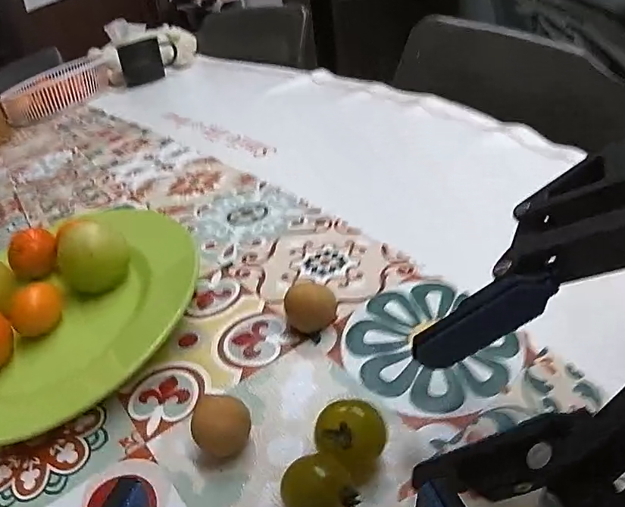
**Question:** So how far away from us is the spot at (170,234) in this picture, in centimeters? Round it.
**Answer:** 31 centimetres

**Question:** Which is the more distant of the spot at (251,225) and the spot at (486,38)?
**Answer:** the spot at (486,38)

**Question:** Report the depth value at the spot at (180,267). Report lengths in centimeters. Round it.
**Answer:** 28 centimetres

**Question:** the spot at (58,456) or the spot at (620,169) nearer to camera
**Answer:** the spot at (620,169)

